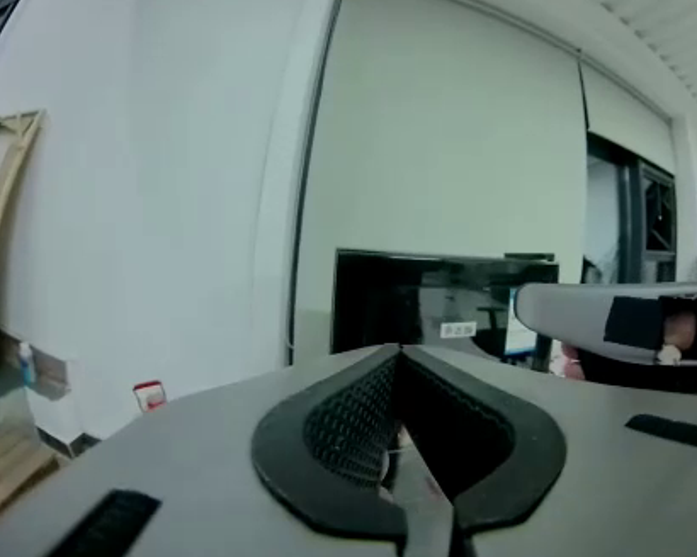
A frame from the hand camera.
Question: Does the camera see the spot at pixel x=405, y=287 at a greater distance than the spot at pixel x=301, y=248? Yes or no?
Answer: No

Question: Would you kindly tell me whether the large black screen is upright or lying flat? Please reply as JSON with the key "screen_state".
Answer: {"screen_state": "upright"}

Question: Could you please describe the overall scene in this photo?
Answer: This is an indoor room with pale walls, seen from a camera mounted on a gripper whose dark, textured fingers fill the lower part of the view. Beyond the gripper there is a black screen with a small white label, in front of a large pale panel or blind. A wooden frame leans at the left edge, and a dark-framed window or door is visible on the right.

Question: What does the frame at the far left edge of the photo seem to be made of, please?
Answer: It seems to be made of light-coloured wood.

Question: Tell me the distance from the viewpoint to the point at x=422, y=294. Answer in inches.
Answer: Around 14.1 in

